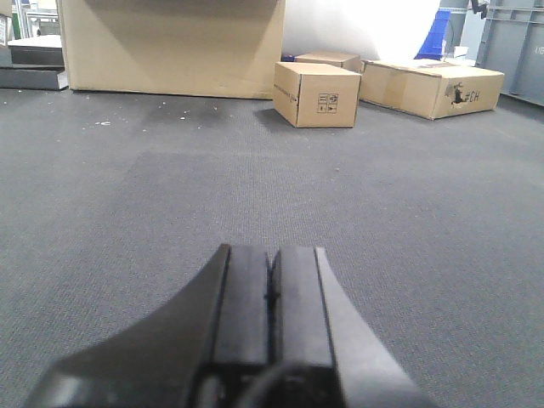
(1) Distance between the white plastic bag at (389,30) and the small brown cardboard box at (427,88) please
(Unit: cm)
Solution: 26.2 cm
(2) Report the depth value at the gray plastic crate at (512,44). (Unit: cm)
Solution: 110.4 cm
